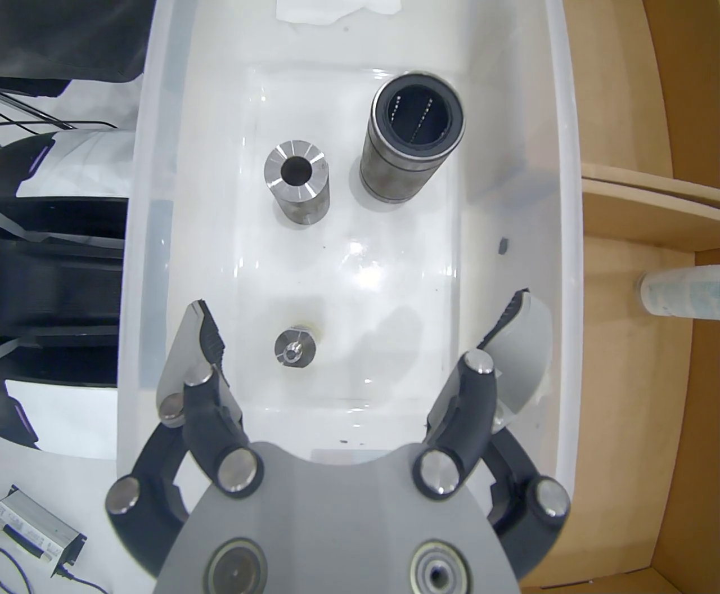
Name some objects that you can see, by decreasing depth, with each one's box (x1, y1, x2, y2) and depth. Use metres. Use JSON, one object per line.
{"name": "white plastic bin", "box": [118, 0, 582, 493], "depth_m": 0.206}
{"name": "silver metal cylinder", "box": [264, 140, 330, 225], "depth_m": 0.163}
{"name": "silver metal cylinder", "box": [360, 72, 465, 203], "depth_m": 0.162}
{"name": "silver metal cylinder", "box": [274, 326, 316, 368], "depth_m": 0.154}

